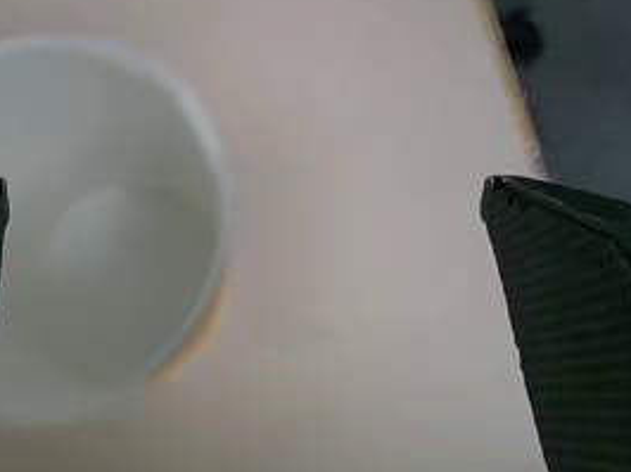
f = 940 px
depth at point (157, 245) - 25.0 centimetres
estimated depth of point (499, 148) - 29.1 centimetres
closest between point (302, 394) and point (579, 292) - point (579, 292)
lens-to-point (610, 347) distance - 8.4 centimetres
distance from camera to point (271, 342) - 27.6 centimetres
